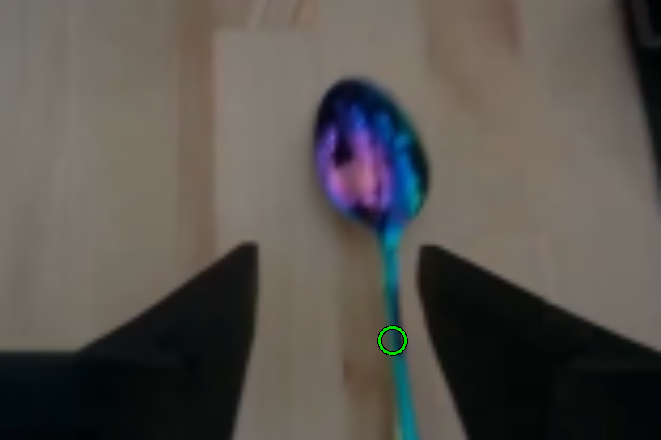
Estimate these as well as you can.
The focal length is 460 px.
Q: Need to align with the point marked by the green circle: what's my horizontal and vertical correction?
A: Right 2.4 centimeters, down 6.0 centimeters
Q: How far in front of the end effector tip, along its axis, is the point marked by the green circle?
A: Approx. 5.0 centimeters
